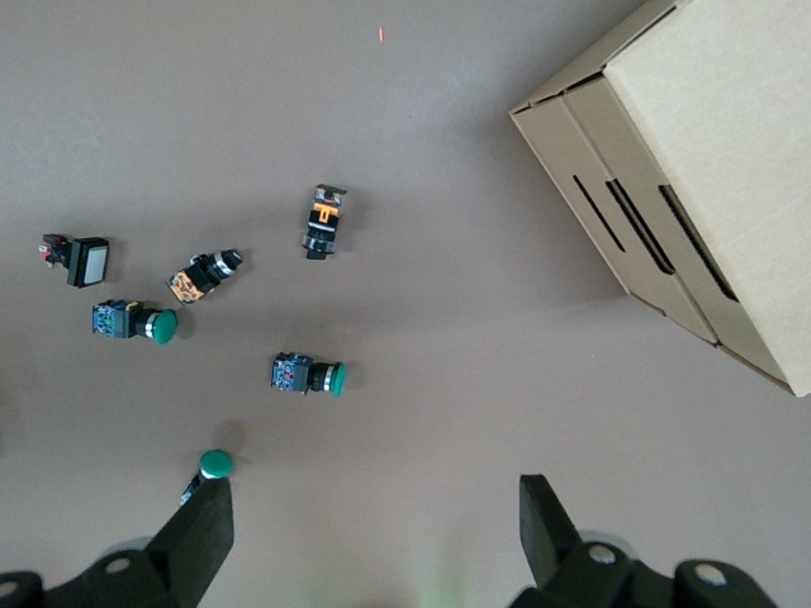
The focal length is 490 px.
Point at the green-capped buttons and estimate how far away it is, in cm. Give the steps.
Pixel: (308, 375)
Edge pixels: (271, 370), (343, 378)
Size in the image = √((343 - 271)² + (378 - 370)²) = 72 px
True size ≈ 8.0 cm
Distance from the camera = focal length × true size / size in the image = 490 × 8.0 / 72 = 54.4 cm
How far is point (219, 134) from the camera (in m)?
0.498
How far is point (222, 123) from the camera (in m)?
0.495
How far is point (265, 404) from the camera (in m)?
0.587
